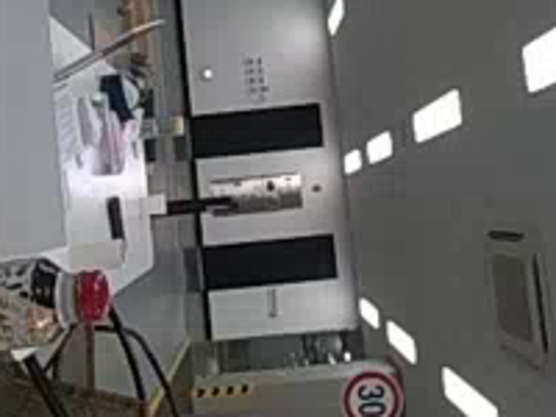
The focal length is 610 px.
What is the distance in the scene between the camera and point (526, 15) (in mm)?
3333

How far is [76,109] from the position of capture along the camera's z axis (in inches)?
48.45

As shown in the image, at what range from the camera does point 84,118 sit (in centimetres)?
128.0

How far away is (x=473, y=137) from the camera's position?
4225 mm

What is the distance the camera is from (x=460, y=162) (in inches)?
176.91

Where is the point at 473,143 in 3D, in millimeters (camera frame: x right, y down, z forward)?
(1355, -459, 4238)

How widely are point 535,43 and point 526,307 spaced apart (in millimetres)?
1572

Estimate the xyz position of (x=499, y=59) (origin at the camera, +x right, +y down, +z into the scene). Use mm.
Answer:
(1357, -920, 3730)

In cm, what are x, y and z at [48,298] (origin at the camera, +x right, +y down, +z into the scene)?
(-16.2, 6.4, 42.3)

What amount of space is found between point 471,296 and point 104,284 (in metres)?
4.47

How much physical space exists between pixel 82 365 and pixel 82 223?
0.95 m

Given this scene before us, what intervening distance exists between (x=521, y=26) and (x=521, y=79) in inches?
11.68

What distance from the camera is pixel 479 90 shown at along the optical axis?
4039mm

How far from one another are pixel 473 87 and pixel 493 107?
1.070 ft

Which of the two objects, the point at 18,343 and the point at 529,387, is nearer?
the point at 18,343

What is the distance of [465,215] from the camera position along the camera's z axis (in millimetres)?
4494

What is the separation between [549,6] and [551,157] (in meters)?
0.79

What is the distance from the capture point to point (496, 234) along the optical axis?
13.316 ft

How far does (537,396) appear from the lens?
377.8 centimetres
